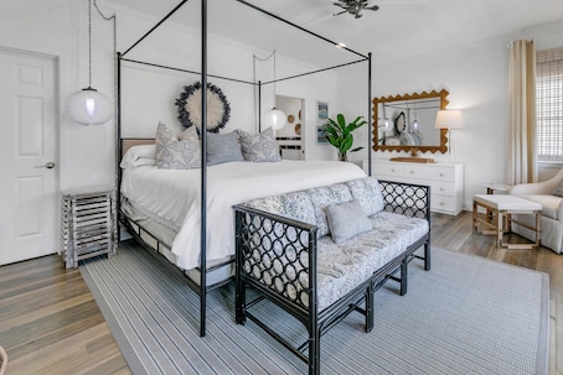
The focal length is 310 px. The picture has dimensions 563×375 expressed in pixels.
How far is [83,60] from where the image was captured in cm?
324

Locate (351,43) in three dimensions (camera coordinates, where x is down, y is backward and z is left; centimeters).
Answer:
(-214, -451, -107)

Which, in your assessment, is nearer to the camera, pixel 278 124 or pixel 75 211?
pixel 75 211

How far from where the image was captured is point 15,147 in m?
3.01

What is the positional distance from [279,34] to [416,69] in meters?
2.48

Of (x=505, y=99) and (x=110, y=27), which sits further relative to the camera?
(x=505, y=99)

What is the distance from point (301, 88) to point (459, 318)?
4.58m

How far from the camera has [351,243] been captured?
6.62 feet

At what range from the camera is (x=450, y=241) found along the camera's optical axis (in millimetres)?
3299

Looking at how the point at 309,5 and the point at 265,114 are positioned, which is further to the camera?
the point at 265,114

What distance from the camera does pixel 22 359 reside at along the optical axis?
1752 mm

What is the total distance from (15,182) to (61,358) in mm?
2025

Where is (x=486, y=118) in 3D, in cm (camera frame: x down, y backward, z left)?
(-104, -440, -310)

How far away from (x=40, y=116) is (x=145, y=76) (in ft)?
3.64

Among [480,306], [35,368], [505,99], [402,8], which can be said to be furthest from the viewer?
[505,99]

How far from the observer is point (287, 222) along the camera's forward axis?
5.18ft

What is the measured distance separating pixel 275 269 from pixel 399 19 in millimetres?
3395

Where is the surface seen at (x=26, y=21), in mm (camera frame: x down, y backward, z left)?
(-1483, -2941, 2241)

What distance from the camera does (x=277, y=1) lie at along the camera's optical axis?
3197mm

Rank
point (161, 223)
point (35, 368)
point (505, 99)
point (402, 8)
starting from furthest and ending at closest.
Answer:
point (505, 99) → point (402, 8) → point (161, 223) → point (35, 368)

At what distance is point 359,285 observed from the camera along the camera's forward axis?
1.71m

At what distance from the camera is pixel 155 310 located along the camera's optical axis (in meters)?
2.19

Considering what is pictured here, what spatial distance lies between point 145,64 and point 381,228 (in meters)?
3.16
